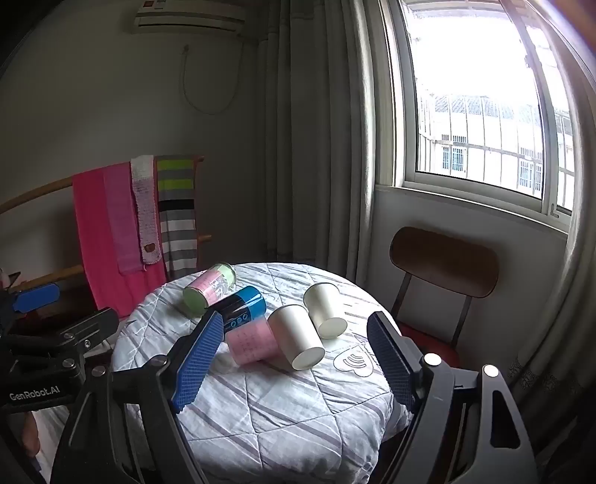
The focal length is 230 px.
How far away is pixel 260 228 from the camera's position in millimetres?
1629

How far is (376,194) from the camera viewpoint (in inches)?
36.90

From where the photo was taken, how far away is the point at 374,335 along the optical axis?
4.05 inches

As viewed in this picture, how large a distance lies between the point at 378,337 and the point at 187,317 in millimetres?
421

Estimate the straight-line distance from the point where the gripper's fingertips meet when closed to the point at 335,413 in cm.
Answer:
19.9

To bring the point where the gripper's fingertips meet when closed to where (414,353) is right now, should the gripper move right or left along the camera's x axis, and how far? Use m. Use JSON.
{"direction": "right", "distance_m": 0.047}

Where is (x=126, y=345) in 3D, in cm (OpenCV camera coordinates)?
(-30.6, 16.6, 31.5)

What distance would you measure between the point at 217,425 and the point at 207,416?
2.0cm

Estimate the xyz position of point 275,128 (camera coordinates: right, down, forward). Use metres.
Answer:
(-0.107, -0.745, 1.201)

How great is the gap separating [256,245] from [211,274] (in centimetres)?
124.0

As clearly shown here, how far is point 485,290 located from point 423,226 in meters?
0.36

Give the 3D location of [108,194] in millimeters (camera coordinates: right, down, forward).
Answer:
(-911, -300, 828)

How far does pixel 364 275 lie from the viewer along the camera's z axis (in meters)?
1.02

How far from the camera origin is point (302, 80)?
96.4cm

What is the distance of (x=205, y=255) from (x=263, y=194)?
0.57m

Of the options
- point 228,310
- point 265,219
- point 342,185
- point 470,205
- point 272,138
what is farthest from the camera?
point 265,219

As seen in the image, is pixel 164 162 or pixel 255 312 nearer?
pixel 255 312

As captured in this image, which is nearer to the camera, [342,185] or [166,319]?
[166,319]

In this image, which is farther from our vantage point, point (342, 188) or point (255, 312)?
point (342, 188)

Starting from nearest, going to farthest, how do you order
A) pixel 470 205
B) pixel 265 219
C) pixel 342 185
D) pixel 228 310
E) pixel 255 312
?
pixel 228 310 < pixel 255 312 < pixel 470 205 < pixel 342 185 < pixel 265 219

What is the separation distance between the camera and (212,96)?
122.7cm

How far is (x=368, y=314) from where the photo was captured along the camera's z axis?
0.43m

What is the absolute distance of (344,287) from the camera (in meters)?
0.54

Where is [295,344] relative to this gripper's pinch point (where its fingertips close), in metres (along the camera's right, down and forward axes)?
(0.001, 0.085, 0.169)

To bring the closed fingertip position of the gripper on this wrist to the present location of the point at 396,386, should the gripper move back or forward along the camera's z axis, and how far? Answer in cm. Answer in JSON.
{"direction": "back", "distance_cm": 5.4}

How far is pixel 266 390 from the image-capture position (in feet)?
0.88

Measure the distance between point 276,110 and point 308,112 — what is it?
0.25m
